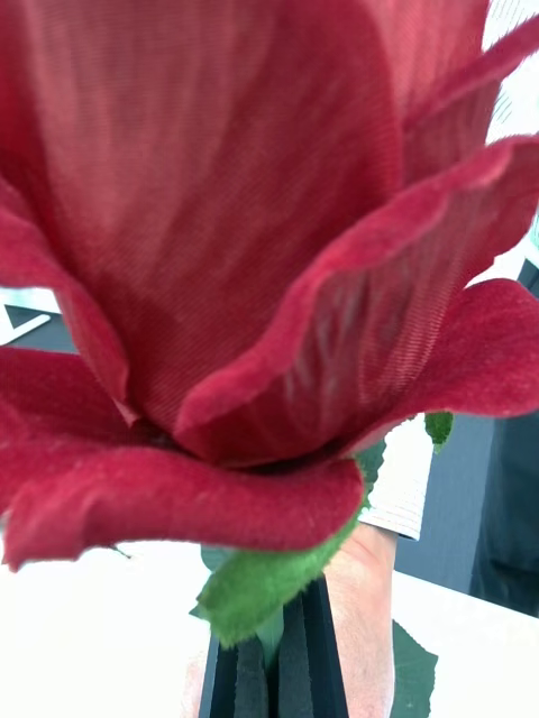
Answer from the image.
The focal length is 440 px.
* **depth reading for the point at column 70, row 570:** 0.467 metres
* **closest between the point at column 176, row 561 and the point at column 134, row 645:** The point at column 134, row 645
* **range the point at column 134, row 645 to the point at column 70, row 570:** 0.118 metres
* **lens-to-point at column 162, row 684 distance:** 0.369 metres
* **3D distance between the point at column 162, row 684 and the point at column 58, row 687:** 0.090 metres
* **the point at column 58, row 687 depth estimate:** 0.373 metres
